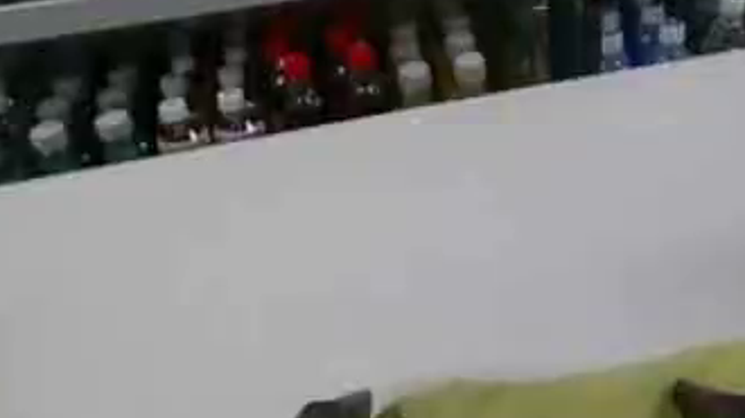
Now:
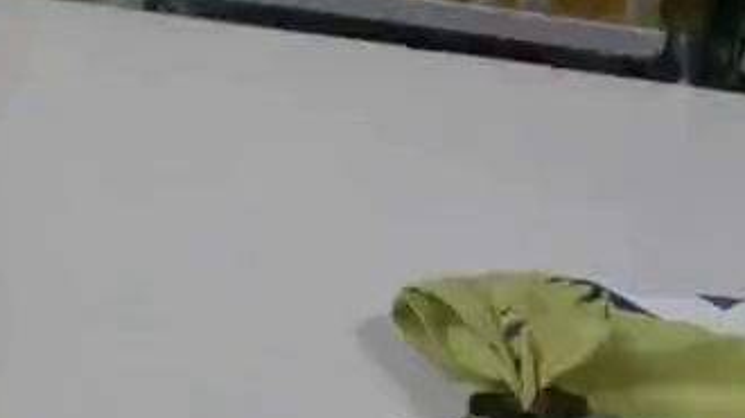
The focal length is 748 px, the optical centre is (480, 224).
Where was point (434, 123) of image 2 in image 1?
[223, 356]
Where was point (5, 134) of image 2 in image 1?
out of view
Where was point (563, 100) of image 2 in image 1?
[418, 191]
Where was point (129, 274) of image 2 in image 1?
out of view
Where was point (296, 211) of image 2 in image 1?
out of view
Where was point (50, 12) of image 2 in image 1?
out of view
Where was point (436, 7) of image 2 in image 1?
out of view
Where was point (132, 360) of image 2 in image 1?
out of view
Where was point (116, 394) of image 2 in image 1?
out of view
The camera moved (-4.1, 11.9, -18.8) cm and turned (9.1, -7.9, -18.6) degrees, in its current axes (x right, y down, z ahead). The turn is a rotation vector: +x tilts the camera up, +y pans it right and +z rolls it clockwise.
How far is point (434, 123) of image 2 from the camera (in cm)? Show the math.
In image 1: (223, 356)
Lens distortion: small
With the camera's turn undone = (223, 356) rotated by (-9.1, 7.9, 18.6) degrees = (279, 400)
Shift in y = 400 − 123 = 277 px
Pixels from centre = 400 − 224 = 176 px
Depth = (focal length × move down − pixels from centre × move ahead) / shift = (748 × 11.9 − 176 × (-18.8)) / 277 = (8901.2 − (-3308.8)) / 277 = 12210 / 277 = 44.1 cm
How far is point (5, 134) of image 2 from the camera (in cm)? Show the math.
In image 1: out of view, so can't triangulate
Estimated depth ≈ 35.7 cm
